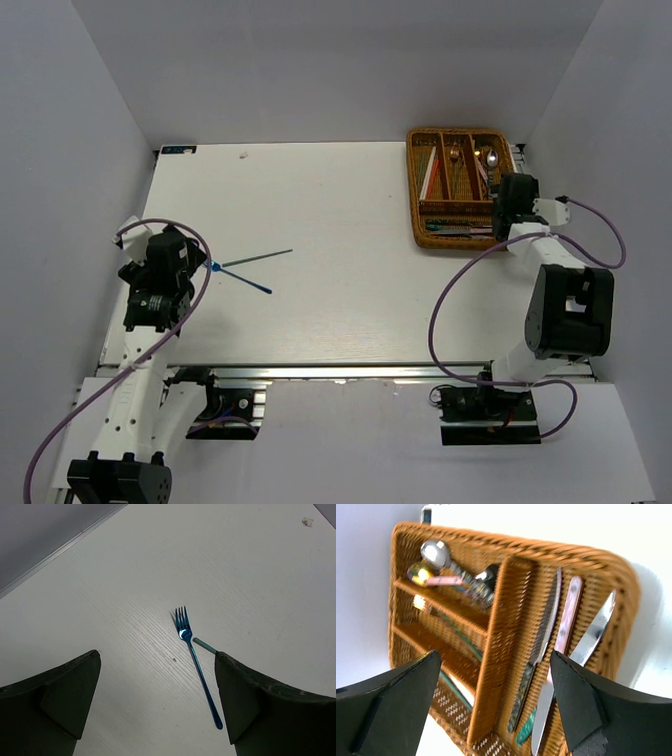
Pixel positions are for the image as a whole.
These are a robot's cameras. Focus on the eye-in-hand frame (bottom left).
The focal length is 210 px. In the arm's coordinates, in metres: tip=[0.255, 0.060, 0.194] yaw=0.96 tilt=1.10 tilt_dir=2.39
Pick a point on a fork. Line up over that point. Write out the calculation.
Fork: pixel (197, 667)
Spot straight below the gripper: (129, 664)
Offset right in the image ≈ 0.112 m
Offset up in the image ≈ -0.002 m
Image right, in the arm's axes = (cos(yaw), sin(yaw)) = (cos(0.96), sin(0.96)) = (0.574, 0.819)
Image up, in the arm's axes = (-sin(yaw), cos(yaw)) = (-0.819, 0.574)
Move = offset right * image right + offset up * image up = 0.112 * (0.574, 0.819) + (-0.002) * (-0.819, 0.574) = (0.066, 0.091) m
Target = tip + move = (0.255, 0.060) + (0.066, 0.091) = (0.321, 0.151) m
Distance to move = sqrt(0.066^2 + 0.091^2) = 0.112 m
Lined up to begin with (within 0.02 m)? 0.112 >= 0.02, so no
